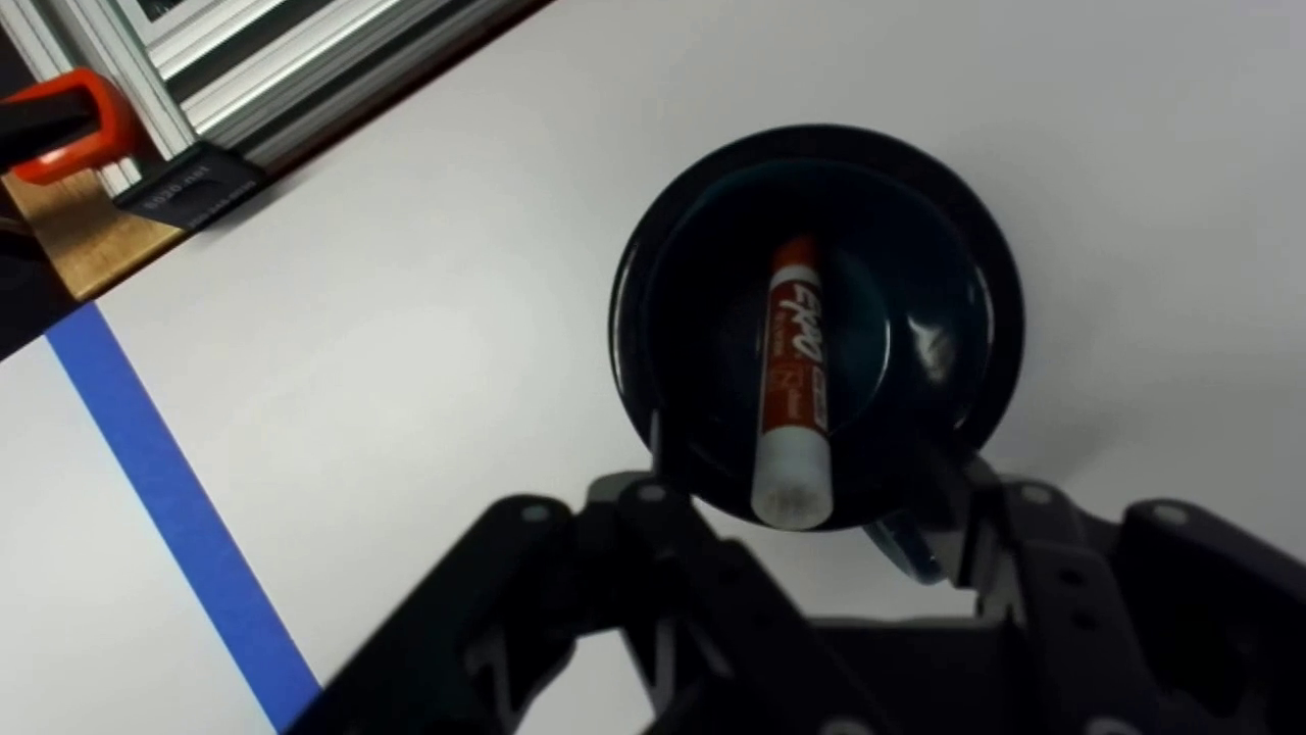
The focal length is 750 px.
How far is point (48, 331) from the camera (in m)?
0.300
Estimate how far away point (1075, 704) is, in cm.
7.2
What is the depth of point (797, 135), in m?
0.192
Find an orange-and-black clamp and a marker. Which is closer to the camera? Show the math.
Orange-and-black clamp: at (82, 128), depth ≈ 24.9 cm
Marker: at (794, 374), depth ≈ 19.5 cm
Compare the depths: 19.5 < 24.9
Answer: marker
